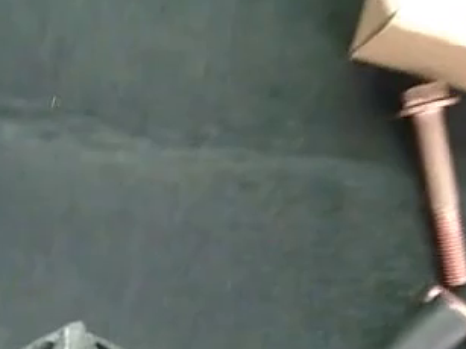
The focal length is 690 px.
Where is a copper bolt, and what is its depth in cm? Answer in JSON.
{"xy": [425, 100], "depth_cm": 24.0}
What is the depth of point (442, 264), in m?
0.245
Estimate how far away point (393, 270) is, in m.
0.244
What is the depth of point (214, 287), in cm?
24.1
